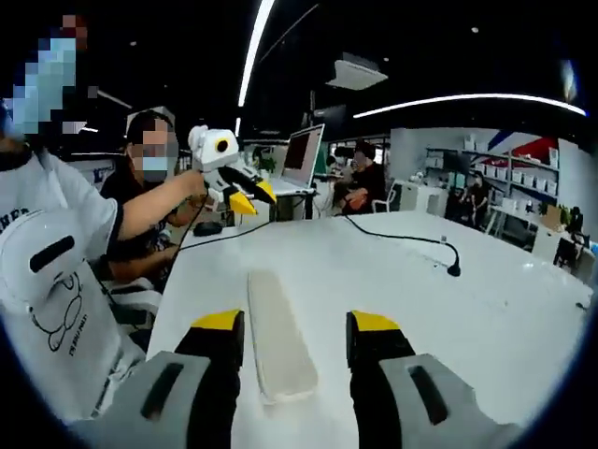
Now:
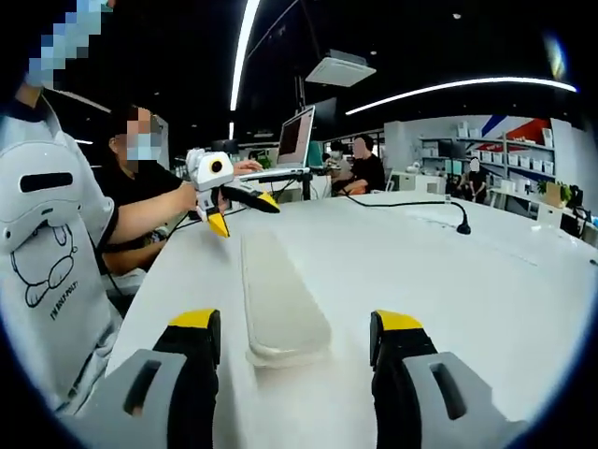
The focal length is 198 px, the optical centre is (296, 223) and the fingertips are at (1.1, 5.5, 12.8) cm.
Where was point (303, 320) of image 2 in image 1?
[295, 362]
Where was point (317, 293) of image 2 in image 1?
[308, 334]
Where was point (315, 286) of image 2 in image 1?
[306, 327]
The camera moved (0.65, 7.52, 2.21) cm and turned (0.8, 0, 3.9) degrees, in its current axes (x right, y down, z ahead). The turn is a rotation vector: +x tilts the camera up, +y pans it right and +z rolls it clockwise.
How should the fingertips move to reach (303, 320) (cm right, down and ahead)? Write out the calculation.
Match in image 1: (295, 362)
Lens distortion: too large to triangulate
Estimated depth ≈ 13.8 cm
Right of the camera ≈ 0.5 cm
Down from the camera ≈ 7.4 cm
Offset = (right, down, depth) − fingertips = (0.5, 7.4, 13.8) − (1.1, 5.5, 12.8) = (-0.6, 1.9, 1.0) cm
Between the fingers? no
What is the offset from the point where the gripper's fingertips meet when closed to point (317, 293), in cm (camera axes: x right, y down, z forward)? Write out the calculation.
Match in image 1: (308, 334)
Lens distortion: too large to triangulate
Estimated depth ≈ 20.5 cm
Right of the camera ≈ 2.2 cm
Down from the camera ≈ 7.6 cm
Offset = (right, down, depth) − fingertips = (2.2, 7.6, 20.5) − (1.1, 5.5, 12.8) = (1.1, 2.1, 7.7) cm
Between the fingers? no
